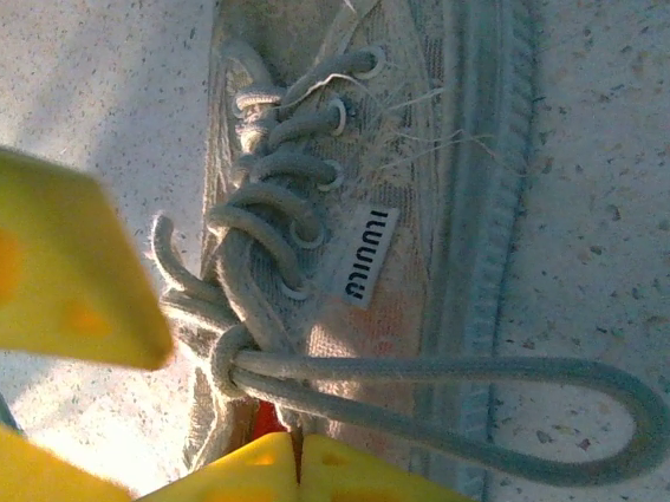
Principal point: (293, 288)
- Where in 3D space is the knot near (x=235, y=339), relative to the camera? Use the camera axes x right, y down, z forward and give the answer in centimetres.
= [-1.1, 1.0, 9.2]
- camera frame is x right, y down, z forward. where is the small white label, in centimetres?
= [2.0, -1.6, 11.2]
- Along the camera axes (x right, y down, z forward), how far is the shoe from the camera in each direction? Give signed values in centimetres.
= [1.9, -4.0, 11.5]
